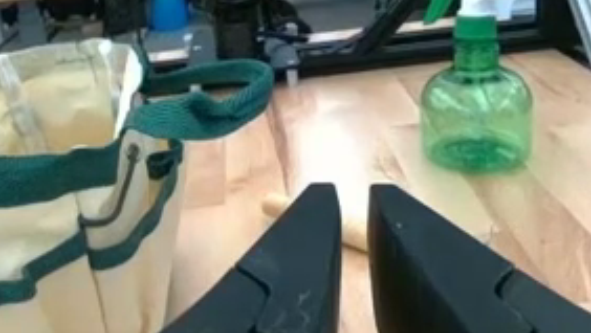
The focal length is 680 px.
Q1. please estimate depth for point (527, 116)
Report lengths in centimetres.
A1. 50.7 cm

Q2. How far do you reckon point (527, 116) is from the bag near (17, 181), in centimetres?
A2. 37.7 cm

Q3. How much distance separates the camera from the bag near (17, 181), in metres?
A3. 0.256 m

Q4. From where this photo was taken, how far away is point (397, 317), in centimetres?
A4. 8.8 cm

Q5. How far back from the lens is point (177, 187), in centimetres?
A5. 35.6 cm

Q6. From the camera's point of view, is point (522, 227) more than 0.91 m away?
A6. No

